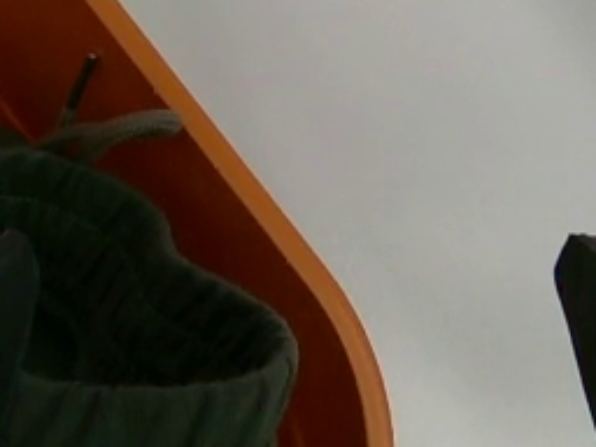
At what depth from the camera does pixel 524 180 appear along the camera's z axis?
488 millimetres

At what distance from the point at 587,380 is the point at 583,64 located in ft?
1.37

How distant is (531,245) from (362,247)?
3.89 inches

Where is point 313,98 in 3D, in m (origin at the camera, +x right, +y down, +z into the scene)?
(0.008, -0.063, 0.454)

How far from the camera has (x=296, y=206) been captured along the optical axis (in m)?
0.44

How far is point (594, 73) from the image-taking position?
0.52 m

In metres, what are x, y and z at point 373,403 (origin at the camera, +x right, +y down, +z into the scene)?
(0.020, 0.048, 0.249)

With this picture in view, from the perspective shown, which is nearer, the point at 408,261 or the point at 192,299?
the point at 192,299

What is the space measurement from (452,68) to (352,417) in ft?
0.93

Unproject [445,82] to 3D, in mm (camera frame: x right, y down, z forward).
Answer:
(80, -76, 485)

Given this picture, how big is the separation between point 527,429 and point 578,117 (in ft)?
0.58

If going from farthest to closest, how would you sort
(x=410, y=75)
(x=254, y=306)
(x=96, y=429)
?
(x=410, y=75) > (x=254, y=306) > (x=96, y=429)

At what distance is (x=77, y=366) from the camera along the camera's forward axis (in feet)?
0.89

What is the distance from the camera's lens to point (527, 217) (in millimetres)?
483

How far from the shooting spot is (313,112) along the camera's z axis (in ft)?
1.48

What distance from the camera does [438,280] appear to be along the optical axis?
0.46 m

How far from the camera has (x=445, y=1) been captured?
497mm

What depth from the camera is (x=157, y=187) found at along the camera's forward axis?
0.879ft

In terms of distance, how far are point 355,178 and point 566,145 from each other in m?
0.13

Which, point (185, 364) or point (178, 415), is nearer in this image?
point (178, 415)

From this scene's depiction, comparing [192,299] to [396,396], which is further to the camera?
[396,396]

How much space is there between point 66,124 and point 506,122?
28.9 centimetres

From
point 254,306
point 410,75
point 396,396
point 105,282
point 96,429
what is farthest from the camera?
point 410,75
